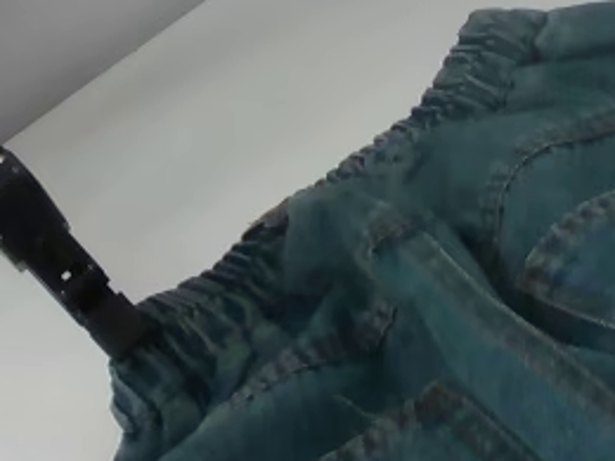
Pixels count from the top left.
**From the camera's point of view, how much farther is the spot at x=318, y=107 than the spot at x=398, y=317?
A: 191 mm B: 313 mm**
A

